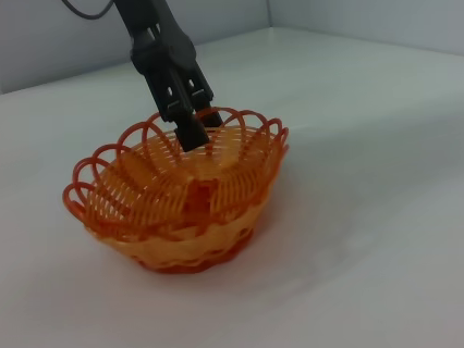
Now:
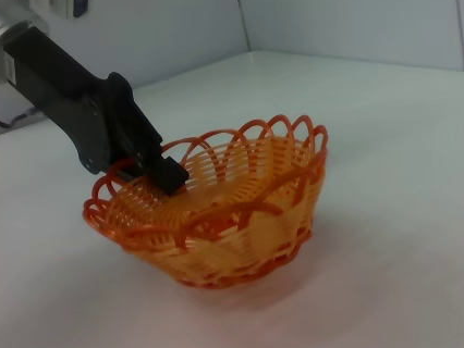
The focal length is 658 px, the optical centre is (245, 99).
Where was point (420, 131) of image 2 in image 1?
[439, 112]
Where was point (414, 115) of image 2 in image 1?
[433, 98]
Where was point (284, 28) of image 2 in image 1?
[307, 5]
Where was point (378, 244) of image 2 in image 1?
[393, 215]
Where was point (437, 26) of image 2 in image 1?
[462, 12]
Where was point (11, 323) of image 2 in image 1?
[31, 263]
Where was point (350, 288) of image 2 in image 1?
[364, 254]
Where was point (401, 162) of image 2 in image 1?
[419, 141]
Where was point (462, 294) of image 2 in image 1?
out of view
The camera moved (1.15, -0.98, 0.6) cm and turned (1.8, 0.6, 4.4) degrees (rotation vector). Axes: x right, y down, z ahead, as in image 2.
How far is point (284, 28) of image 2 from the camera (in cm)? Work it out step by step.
Same point in image 1: (307, 5)
Lens distortion: small
Without the rotation = (307, 5) rotated by (-1.8, -0.6, -4.4) degrees = (293, 22)
Parallax in x = 293 - 284 = 9 px, too small to triangulate
Depth by eye ≈ 88.3 cm
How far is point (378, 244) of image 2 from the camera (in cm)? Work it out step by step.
Same point in image 1: (393, 215)
Lens distortion: small
Without the rotation = (393, 215) rotated by (-1.8, -0.6, -4.4) degrees = (396, 225)
Parallax in y = 225 - 244 = -19 px
Pixels from centre = 225 - 99 = 126 px
Depth = (focal length * move down - pixels from centre * move ahead) / parallax = (658 * (-0.98) - 126 * 0.6) / (-19) = (-644.84 - 75.6) / (-19) = -720.44 / (-19) = 37.9 cm
